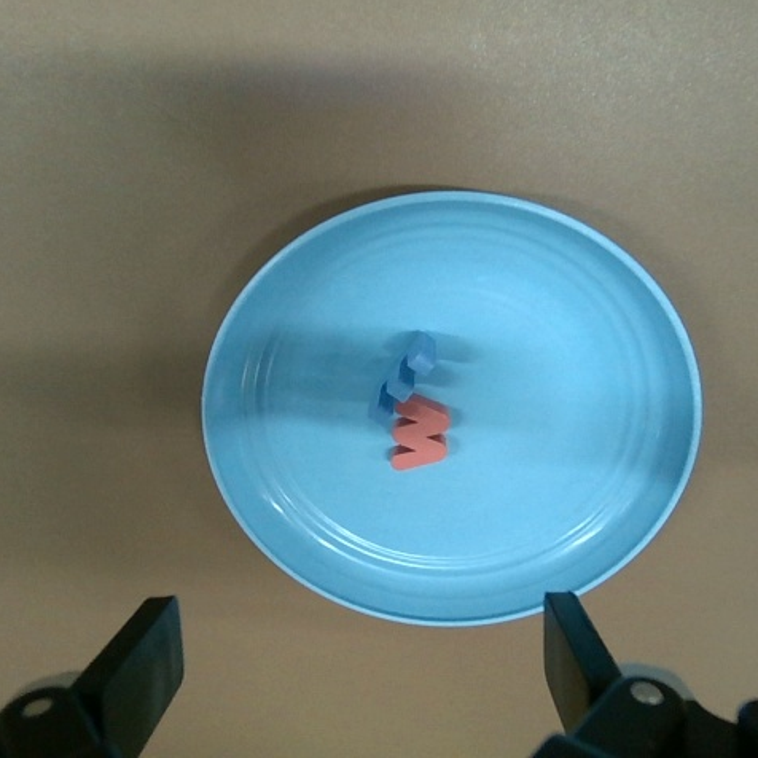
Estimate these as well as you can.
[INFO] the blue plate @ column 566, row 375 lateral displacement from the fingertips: Right by 7.8 centimetres
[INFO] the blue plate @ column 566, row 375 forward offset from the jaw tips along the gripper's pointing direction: 9.6 centimetres
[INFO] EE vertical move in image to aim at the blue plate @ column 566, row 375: Up
